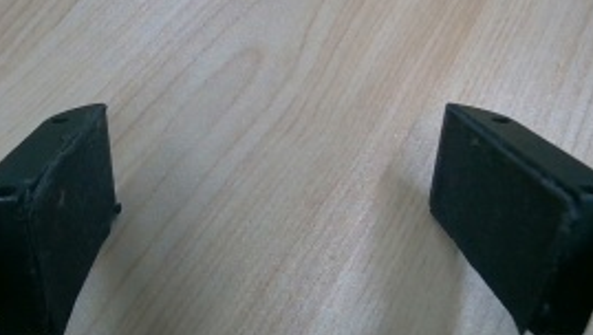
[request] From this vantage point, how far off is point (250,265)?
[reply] 3.9 in
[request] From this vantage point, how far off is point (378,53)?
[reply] 4.9 in
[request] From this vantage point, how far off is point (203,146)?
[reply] 4.3 in
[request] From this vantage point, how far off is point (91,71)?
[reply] 4.4 in
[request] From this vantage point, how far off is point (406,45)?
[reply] 5.0 in
